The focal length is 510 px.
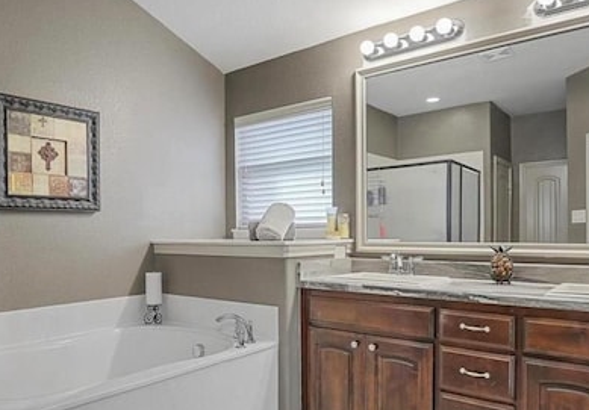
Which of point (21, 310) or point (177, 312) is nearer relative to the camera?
point (21, 310)

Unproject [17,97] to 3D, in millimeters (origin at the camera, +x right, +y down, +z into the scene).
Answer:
(-1453, -563, 2604)

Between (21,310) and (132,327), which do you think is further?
(132,327)

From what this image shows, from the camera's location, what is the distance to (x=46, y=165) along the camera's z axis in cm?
272

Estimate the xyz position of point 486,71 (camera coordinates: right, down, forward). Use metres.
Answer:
(0.99, -0.69, 2.83)

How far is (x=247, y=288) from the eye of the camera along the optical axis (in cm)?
283

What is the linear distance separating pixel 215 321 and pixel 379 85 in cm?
170

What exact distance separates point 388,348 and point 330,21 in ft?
6.44

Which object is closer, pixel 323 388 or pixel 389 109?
pixel 323 388

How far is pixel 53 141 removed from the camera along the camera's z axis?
2766 mm

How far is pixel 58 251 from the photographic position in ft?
9.12

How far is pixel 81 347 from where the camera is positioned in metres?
2.82

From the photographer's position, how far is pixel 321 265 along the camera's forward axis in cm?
292

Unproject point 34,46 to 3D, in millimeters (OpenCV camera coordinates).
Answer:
(-1410, -858, 2711)

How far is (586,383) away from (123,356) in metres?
2.36

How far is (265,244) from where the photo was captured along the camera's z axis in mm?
2732

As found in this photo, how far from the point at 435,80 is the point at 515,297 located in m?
1.38

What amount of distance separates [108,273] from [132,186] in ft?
1.86

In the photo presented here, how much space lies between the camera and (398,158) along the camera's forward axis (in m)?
3.09

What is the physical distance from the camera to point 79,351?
2.80 metres

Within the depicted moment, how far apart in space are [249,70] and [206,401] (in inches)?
95.5
